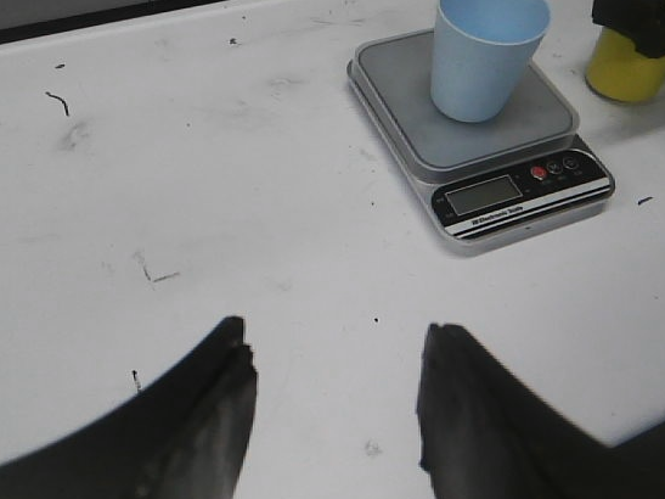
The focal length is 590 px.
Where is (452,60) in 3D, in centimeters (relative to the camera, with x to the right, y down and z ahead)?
(8.1, -12.8, 39.6)

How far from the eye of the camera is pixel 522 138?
0.44 metres

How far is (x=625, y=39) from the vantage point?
46.8 cm

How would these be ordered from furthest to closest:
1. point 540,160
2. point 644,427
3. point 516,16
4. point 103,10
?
1. point 103,10
2. point 540,160
3. point 516,16
4. point 644,427

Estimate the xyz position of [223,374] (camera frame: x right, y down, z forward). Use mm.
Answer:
(-18, 20, 98)

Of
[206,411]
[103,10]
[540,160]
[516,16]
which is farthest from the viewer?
[103,10]

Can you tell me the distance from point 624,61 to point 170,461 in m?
0.51

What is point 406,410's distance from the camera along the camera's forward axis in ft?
1.18

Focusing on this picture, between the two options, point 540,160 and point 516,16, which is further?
point 540,160

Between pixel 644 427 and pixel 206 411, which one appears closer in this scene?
pixel 206 411

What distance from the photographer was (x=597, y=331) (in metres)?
0.40

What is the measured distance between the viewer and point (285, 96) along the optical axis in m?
0.50

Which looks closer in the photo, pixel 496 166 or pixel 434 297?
pixel 434 297

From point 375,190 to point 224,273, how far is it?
130 mm

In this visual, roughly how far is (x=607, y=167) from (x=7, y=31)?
522mm

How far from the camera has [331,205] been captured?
44.3cm

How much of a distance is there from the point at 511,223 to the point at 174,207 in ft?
0.79

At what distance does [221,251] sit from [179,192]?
0.06 m

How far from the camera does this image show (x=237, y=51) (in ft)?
1.74

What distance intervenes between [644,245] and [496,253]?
11.3cm

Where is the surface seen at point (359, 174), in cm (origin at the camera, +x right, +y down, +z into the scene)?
(2.1, -5.8, 46.0)

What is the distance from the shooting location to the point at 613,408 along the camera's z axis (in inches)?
14.47

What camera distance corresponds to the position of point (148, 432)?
3.03 inches
